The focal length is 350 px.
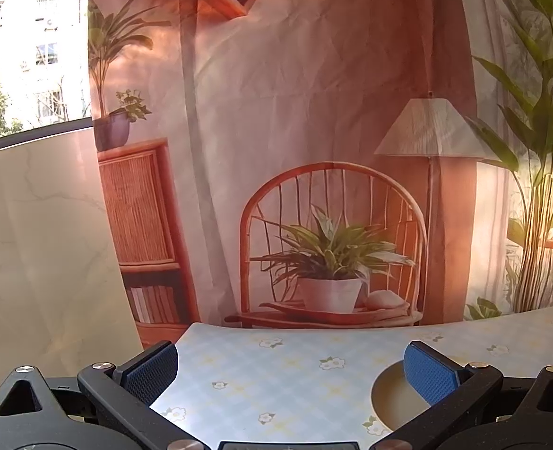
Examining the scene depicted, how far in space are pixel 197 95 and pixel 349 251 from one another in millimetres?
455

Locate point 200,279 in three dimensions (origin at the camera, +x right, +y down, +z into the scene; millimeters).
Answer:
(-177, 124, 805)

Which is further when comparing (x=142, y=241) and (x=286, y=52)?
(x=142, y=241)

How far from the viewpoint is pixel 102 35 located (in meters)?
0.676

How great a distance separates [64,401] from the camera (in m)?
0.081

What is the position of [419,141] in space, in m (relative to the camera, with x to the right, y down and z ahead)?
(0.283, -0.172, 0.654)

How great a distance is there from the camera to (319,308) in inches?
30.72

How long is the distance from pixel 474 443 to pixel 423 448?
0.036 feet

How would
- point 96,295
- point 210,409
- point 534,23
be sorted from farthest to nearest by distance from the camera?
1. point 96,295
2. point 534,23
3. point 210,409

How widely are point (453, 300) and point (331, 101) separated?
522 mm

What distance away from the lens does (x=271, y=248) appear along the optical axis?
76.4cm

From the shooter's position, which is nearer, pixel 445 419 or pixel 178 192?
pixel 445 419

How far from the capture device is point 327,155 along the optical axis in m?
0.689

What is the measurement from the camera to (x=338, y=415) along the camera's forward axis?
0.444 m

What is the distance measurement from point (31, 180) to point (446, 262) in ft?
3.484

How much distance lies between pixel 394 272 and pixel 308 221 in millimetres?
217

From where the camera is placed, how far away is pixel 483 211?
26.57 inches

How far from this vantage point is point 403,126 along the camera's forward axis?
0.650m

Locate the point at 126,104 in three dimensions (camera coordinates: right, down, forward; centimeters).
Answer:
(-33.4, -27.5, 71.3)

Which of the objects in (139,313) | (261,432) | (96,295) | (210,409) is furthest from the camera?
(96,295)

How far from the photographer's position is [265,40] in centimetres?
64.3

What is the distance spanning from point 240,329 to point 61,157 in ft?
2.240

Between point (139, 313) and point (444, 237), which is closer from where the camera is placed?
point (444, 237)
